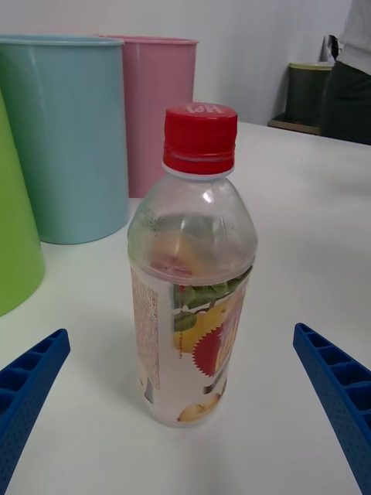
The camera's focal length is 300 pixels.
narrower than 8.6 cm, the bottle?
yes

